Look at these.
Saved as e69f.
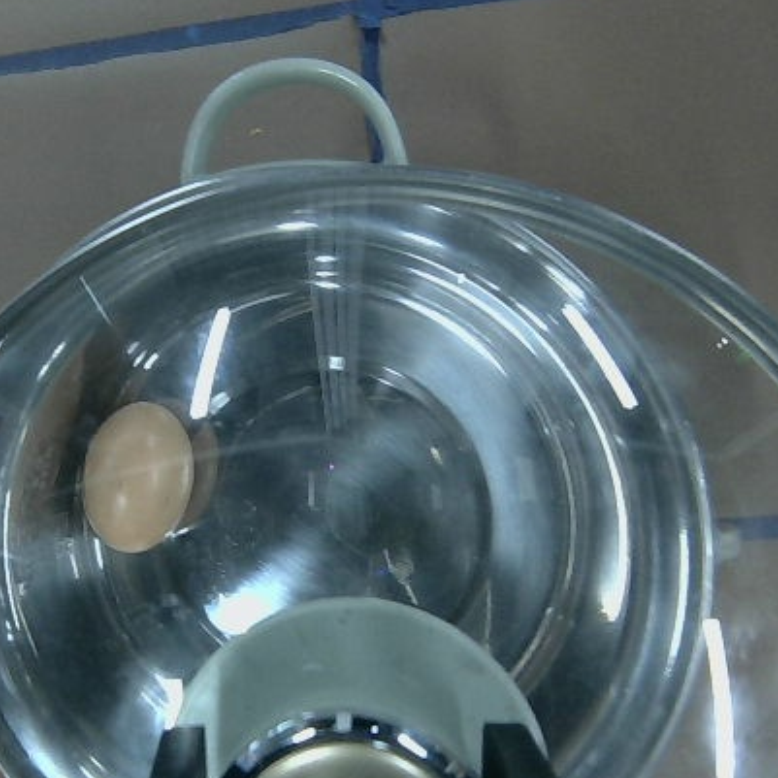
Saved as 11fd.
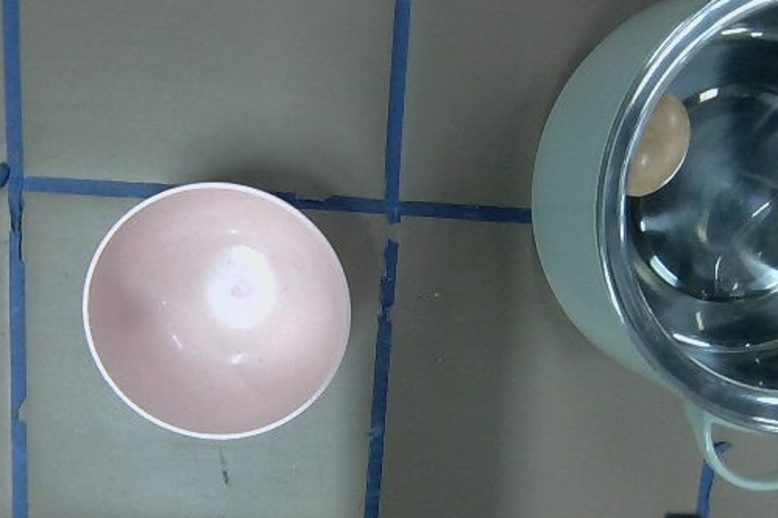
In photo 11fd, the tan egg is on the right.
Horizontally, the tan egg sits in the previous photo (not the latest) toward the left.
